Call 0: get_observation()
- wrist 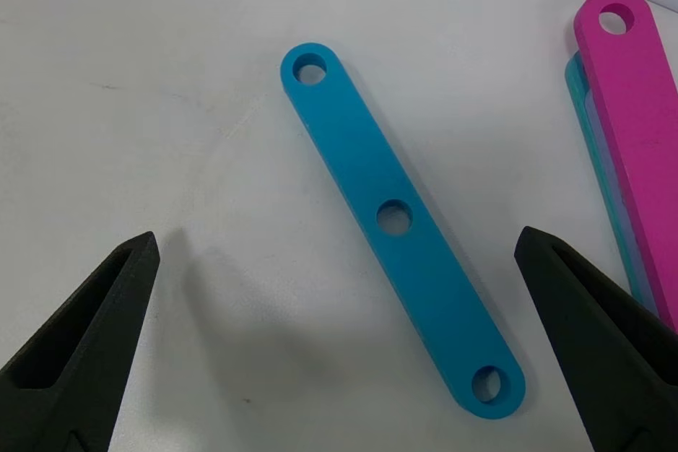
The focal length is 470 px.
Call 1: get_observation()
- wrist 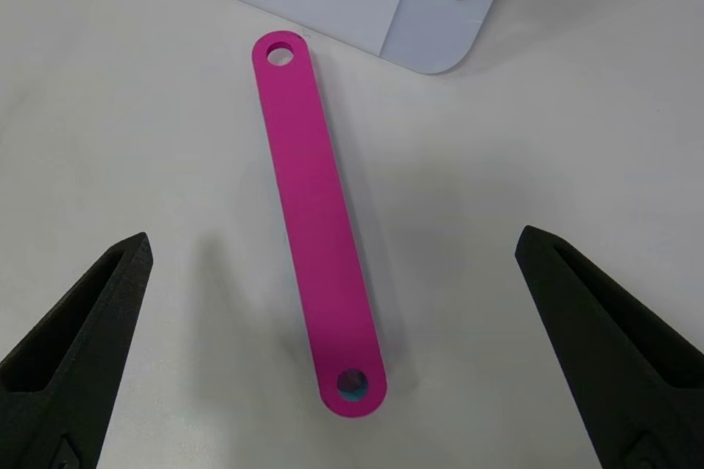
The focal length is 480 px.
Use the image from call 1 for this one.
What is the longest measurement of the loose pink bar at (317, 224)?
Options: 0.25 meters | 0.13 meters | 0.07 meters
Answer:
0.13 meters
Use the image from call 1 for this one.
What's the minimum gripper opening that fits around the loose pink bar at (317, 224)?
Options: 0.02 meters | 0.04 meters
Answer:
0.02 meters
